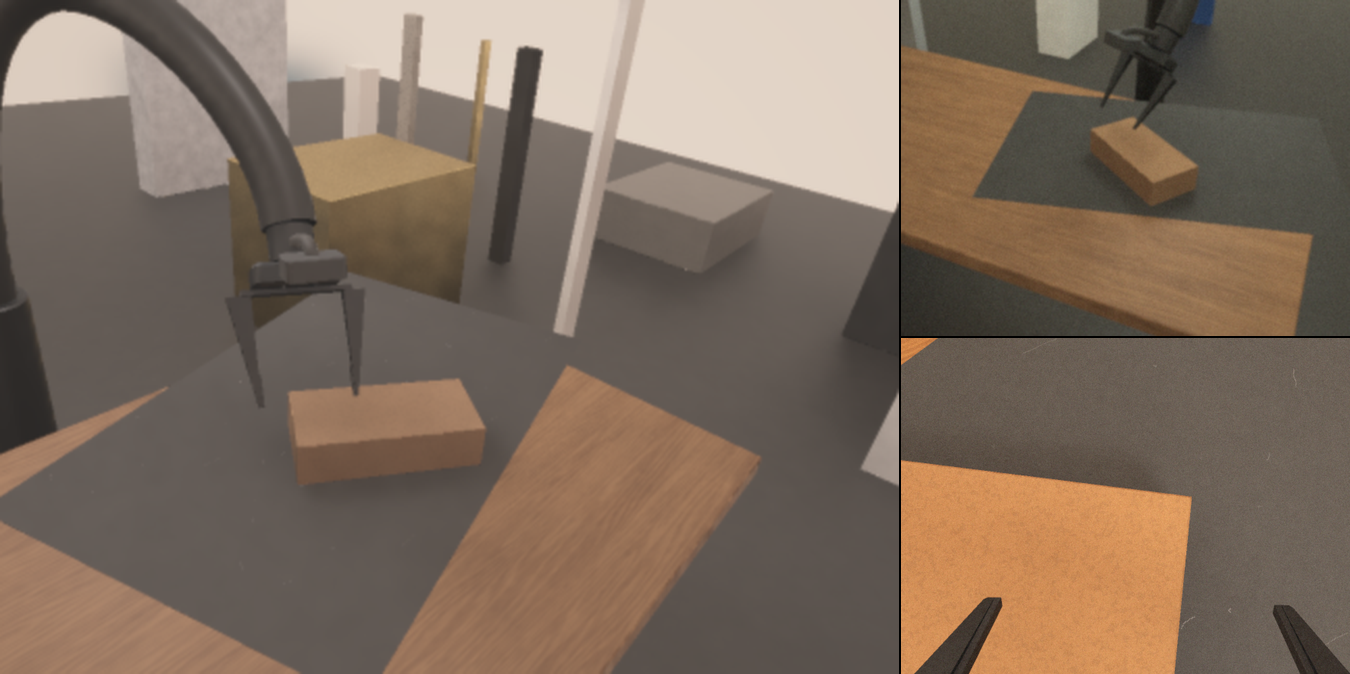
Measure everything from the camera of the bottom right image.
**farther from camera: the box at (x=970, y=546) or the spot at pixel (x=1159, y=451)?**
spot at pixel (x=1159, y=451)

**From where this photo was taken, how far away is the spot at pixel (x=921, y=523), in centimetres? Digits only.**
16.9

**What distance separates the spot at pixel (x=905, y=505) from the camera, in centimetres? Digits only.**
17.1

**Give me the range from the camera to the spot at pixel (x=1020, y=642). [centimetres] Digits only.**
15.8

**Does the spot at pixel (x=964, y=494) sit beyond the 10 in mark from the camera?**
No

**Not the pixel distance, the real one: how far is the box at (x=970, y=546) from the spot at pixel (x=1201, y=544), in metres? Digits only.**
0.119

